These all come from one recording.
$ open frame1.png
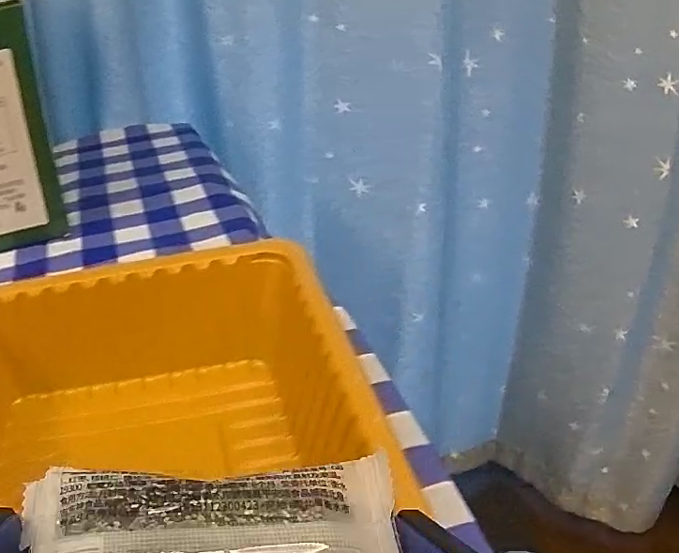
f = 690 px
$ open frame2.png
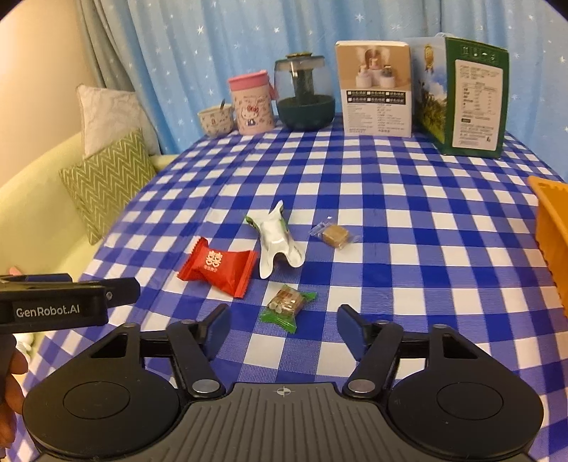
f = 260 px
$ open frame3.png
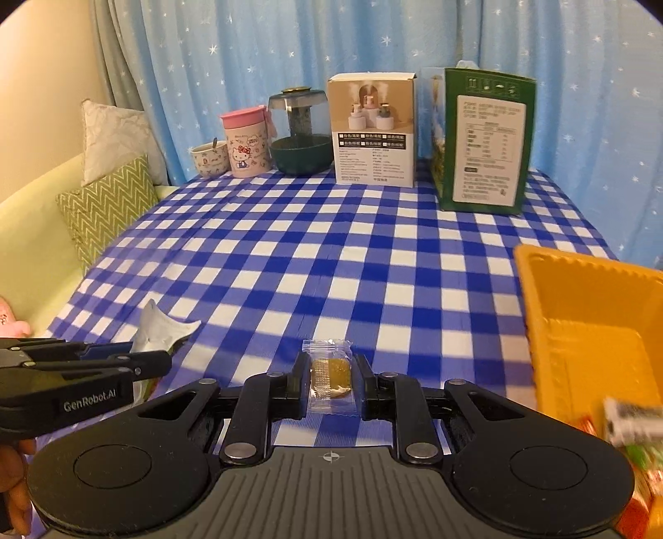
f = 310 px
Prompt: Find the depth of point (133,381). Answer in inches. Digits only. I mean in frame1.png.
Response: 16

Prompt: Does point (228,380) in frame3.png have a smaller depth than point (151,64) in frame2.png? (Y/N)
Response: Y

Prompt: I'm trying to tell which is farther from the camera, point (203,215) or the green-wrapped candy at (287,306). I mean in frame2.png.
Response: point (203,215)

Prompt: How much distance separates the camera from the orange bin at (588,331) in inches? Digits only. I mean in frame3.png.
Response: 9

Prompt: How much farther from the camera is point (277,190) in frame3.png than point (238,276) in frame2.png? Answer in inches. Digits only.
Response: 11

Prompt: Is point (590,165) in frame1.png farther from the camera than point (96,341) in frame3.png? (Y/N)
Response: Y

